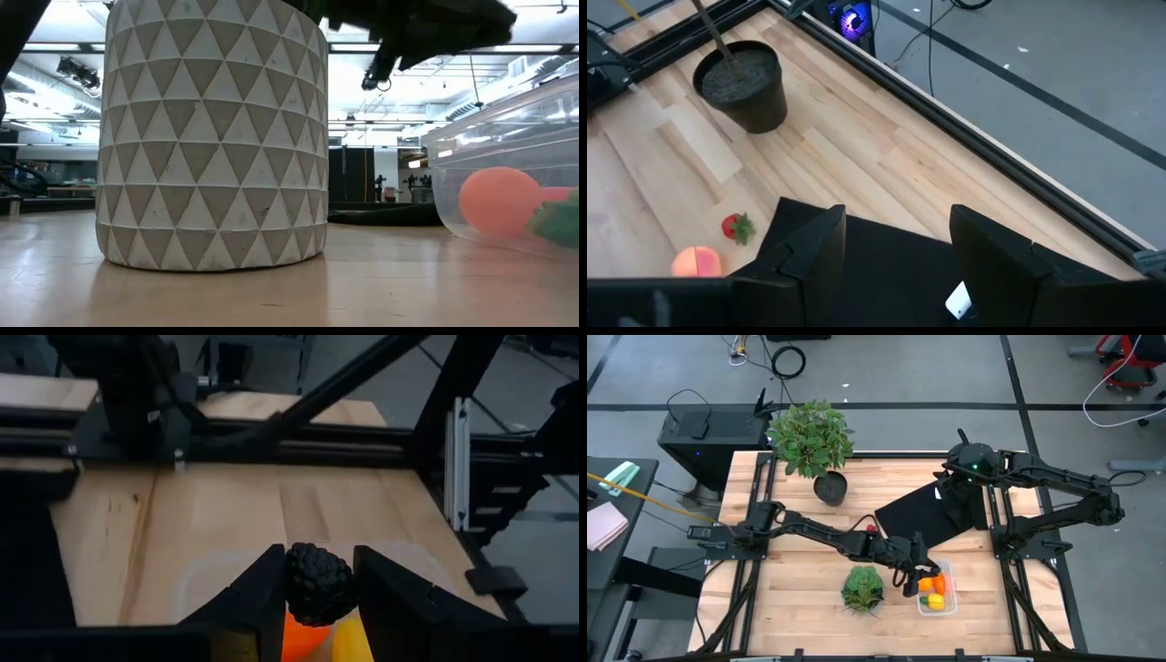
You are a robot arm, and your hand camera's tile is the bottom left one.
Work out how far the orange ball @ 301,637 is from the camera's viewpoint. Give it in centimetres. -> around 21.7 centimetres
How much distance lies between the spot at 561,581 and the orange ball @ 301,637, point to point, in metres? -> around 1.769 metres
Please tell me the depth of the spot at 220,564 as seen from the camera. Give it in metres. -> around 0.293 metres
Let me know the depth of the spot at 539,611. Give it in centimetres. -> around 132.0 centimetres
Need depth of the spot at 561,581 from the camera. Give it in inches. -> around 57.4 inches
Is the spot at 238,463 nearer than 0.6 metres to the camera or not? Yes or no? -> yes
